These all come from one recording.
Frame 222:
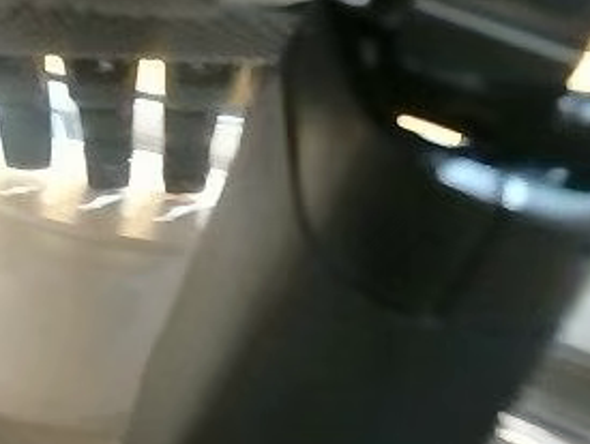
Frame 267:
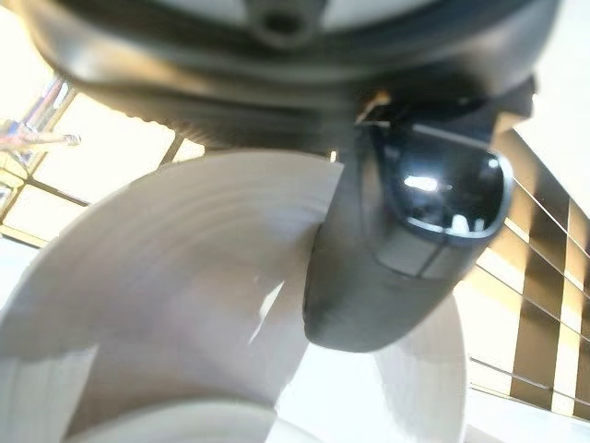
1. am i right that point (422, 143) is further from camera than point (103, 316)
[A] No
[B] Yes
A
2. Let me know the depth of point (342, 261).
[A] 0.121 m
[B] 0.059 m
B
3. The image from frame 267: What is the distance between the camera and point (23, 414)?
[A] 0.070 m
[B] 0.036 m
A
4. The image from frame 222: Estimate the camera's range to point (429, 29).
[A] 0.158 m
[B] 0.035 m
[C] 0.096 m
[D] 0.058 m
D
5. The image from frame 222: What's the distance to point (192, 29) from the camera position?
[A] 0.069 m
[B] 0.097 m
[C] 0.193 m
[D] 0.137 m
A
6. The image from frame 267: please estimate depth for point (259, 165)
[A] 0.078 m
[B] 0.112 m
A
